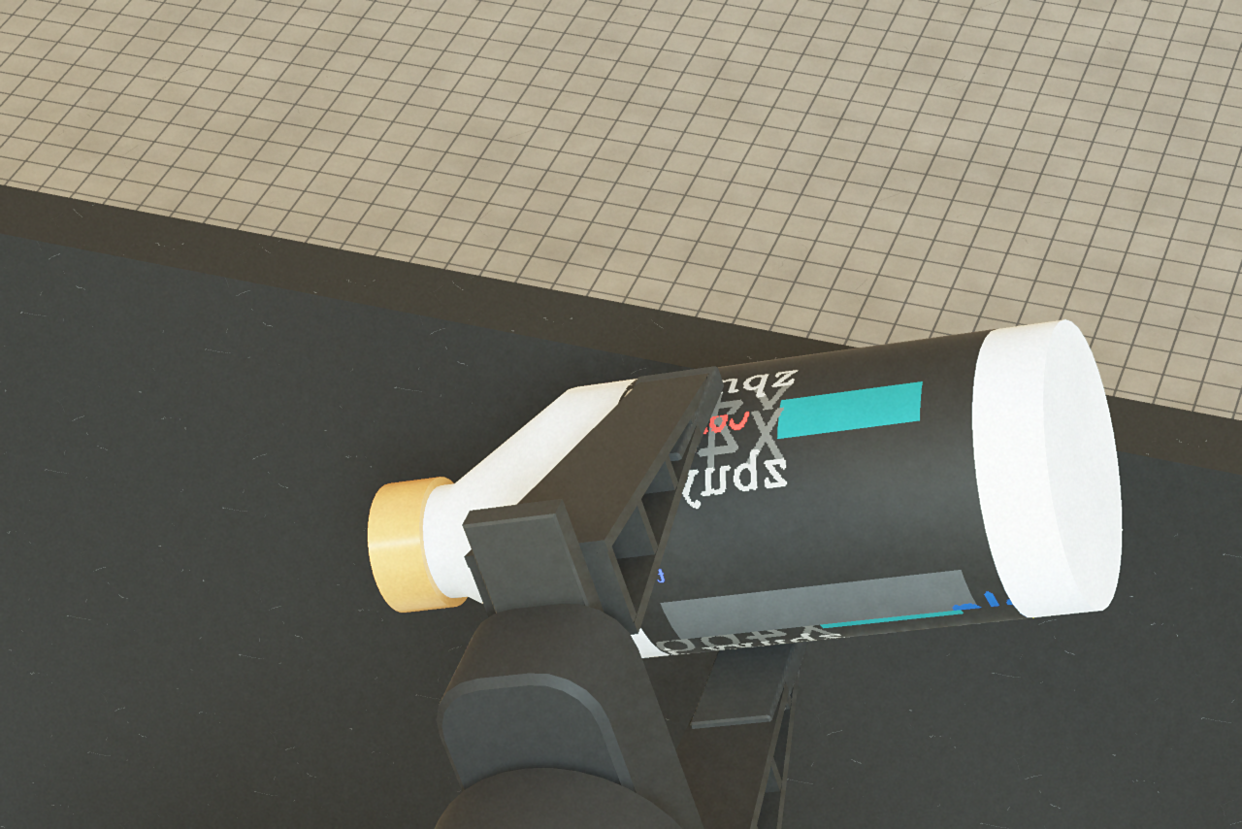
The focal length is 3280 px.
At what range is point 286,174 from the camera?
277.9cm

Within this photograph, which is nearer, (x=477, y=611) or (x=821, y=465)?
(x=821, y=465)

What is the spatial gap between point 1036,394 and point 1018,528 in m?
0.028

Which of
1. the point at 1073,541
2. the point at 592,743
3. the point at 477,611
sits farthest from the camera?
the point at 477,611

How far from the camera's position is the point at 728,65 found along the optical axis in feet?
9.539

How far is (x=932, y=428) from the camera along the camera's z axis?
0.681m

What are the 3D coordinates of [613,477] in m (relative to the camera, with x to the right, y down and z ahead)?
(-0.001, 0.012, 0.655)

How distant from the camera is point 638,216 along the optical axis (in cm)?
272.2

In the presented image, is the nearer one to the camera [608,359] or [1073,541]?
[1073,541]

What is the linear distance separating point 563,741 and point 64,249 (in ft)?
0.892

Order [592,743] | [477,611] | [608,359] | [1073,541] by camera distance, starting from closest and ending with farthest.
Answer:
1. [592,743]
2. [1073,541]
3. [608,359]
4. [477,611]

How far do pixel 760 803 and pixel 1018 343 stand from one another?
11.1 cm

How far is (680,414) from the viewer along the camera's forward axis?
68.2 centimetres

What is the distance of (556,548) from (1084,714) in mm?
232

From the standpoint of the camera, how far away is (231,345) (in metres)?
0.826

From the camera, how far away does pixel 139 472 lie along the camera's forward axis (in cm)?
86.4

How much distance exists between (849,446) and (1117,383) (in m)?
1.878

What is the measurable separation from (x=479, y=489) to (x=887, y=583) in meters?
0.099

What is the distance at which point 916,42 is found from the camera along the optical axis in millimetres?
2935

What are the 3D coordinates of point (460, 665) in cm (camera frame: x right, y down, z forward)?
(-3.0, 4.7, 61.9)

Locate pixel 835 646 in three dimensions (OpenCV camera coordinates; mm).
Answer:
(54, 58, 820)

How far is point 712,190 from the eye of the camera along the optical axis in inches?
108.33

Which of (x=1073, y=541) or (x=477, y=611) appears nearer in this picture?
(x=1073, y=541)
